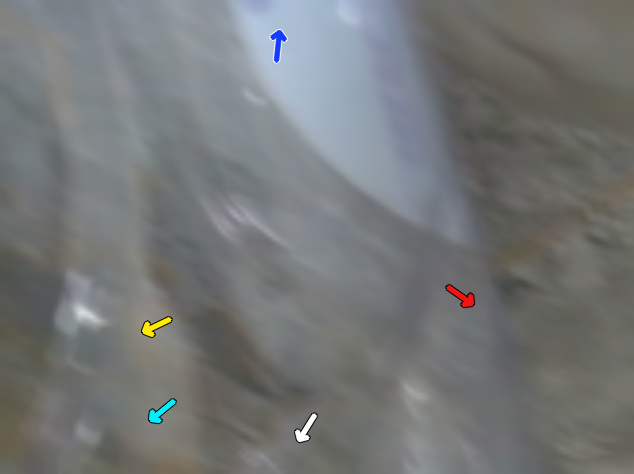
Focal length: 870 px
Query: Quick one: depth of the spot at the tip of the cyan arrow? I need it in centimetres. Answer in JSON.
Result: {"answer_cm": 11.9}
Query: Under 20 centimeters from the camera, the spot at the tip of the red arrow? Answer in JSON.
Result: {"answer": true}
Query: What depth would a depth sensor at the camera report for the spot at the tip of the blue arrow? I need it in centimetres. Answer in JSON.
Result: {"answer_cm": 11.5}
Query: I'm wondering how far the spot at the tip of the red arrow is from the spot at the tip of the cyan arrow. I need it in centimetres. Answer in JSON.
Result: {"answer_cm": 4.7}
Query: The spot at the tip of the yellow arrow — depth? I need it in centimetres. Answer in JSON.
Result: {"answer_cm": 11.9}
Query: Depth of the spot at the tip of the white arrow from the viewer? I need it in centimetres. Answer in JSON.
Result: {"answer_cm": 11.7}
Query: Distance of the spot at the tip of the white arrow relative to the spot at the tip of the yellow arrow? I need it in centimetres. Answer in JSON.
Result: {"answer_cm": 2.6}
